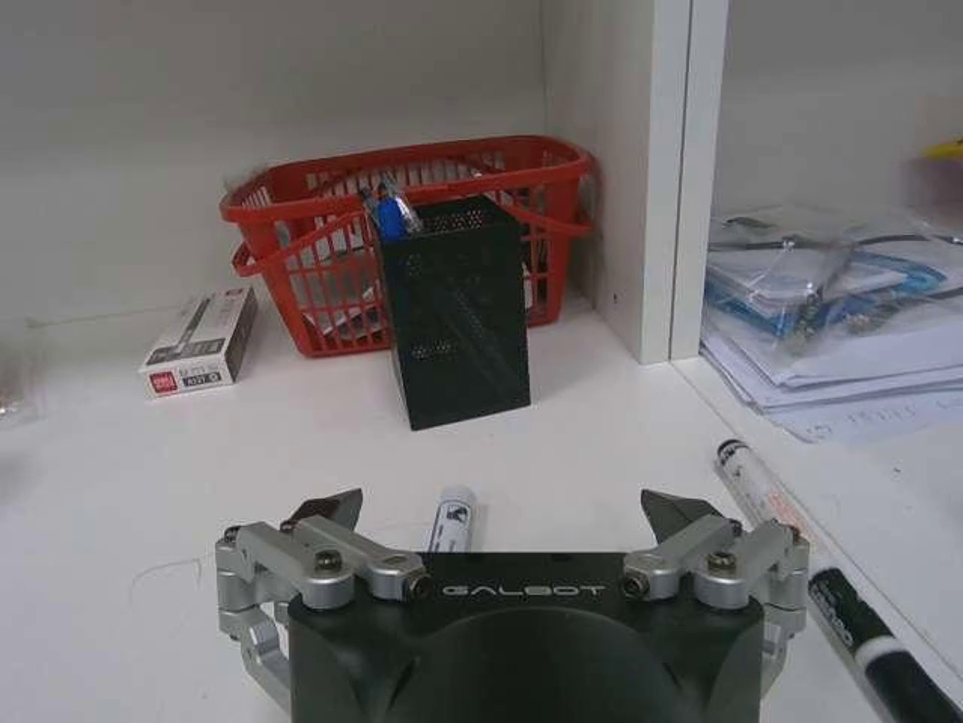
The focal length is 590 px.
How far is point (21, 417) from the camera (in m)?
0.39
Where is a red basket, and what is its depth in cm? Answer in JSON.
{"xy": [340, 283], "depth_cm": 39.2}
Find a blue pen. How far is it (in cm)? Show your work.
Pixel: (393, 220)
Opposite edges: (386, 197), (394, 240)
Size in pixels = sqrt((394 - 386)**2 + (240 - 197)**2) = 44 px
Actual size ~ 2.0 cm
Distance = focal length * actual size / size in pixels = 590 * 2.0 / 44 = 26.8 cm
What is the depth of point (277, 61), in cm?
47.5
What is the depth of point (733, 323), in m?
0.38
